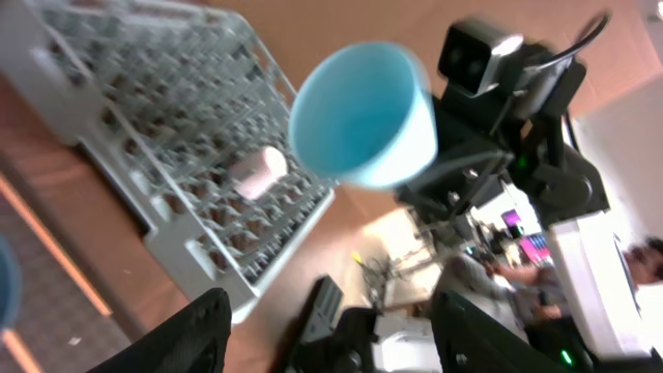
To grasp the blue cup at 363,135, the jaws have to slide right.
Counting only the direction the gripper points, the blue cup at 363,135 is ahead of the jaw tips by 141 millimeters.
